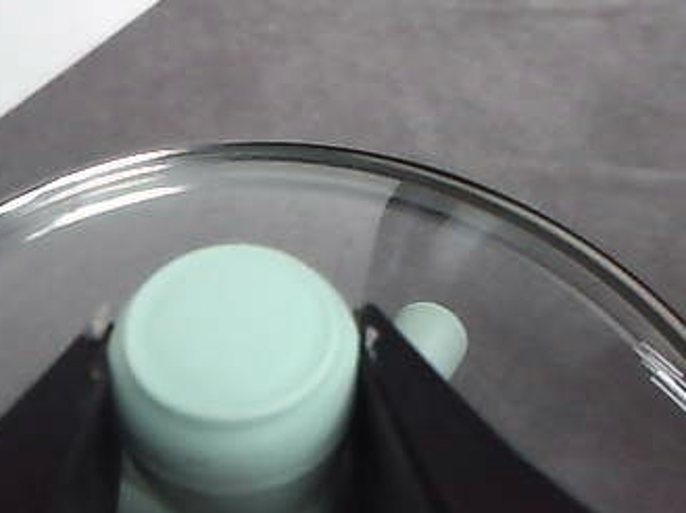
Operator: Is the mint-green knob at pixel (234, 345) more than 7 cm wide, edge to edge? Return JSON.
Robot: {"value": false}
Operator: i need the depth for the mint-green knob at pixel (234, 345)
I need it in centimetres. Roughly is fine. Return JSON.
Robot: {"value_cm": 11}
